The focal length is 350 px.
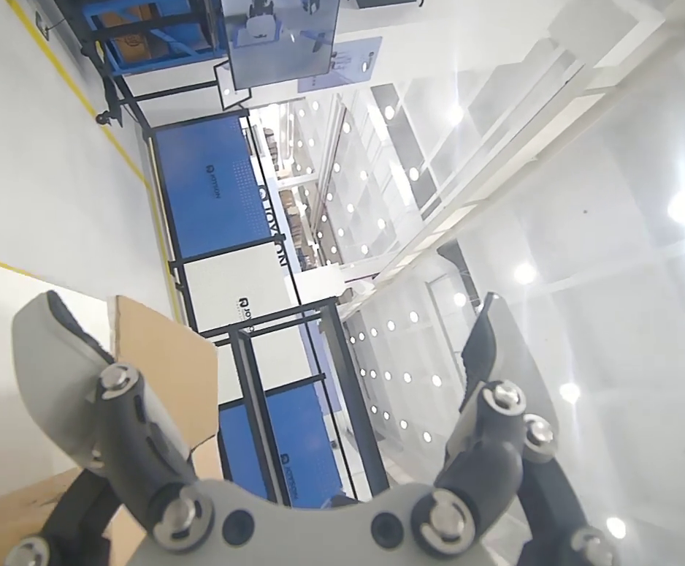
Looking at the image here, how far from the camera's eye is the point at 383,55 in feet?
11.210

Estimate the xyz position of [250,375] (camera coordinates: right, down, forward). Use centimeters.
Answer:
(-33.8, 34.2, 127.0)

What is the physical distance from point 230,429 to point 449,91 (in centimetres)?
503.3

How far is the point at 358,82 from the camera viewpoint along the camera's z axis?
3.661 metres

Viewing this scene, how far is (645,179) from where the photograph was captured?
391.1 centimetres

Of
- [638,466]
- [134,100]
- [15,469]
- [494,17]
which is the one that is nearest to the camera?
[15,469]

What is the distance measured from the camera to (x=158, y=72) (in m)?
2.771

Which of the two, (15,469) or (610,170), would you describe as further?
(610,170)

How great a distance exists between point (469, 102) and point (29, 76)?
4957mm

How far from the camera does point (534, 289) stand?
5.191 meters

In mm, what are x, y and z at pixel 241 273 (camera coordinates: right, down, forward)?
(-943, -91, 3207)

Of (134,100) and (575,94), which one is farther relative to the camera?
(575,94)

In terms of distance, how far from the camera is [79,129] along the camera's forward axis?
200.8cm

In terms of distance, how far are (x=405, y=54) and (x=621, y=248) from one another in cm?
332.3

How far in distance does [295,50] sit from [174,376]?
2974 mm

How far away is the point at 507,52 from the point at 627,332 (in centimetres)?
353.4

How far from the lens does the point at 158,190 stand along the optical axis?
3.241 m

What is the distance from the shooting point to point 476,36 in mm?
3608

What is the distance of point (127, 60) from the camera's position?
2.529 metres

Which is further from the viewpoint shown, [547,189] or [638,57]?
[547,189]

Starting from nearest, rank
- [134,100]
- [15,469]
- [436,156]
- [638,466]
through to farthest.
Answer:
1. [15,469]
2. [134,100]
3. [638,466]
4. [436,156]

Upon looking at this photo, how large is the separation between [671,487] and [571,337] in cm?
195.6

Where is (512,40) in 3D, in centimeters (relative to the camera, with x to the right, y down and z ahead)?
(185.9, -264.1, 382.0)
